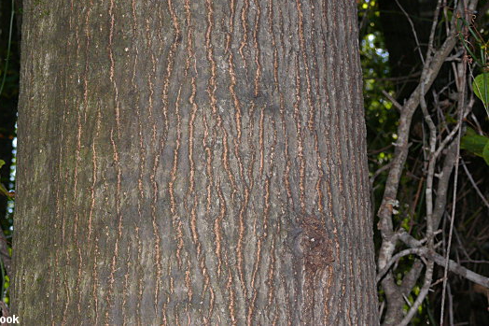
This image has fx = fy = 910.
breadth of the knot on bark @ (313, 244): 5.6 centimeters
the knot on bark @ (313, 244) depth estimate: 96.3 centimeters
